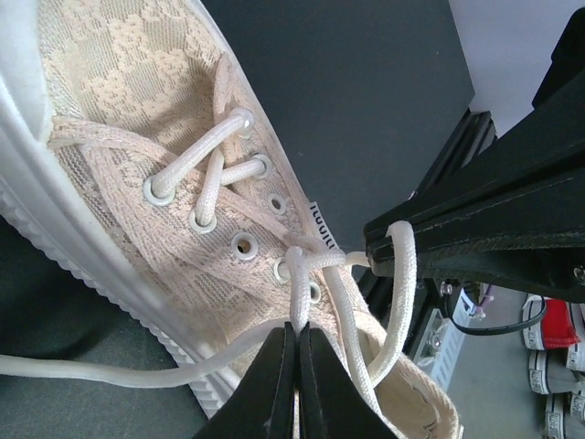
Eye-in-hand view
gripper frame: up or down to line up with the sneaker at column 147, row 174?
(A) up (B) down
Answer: A
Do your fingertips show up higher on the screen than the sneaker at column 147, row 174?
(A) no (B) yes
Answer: A
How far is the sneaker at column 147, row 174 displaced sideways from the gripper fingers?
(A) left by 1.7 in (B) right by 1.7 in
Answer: A
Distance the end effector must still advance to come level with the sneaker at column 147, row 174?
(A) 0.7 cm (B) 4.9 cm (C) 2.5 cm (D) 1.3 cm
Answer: C
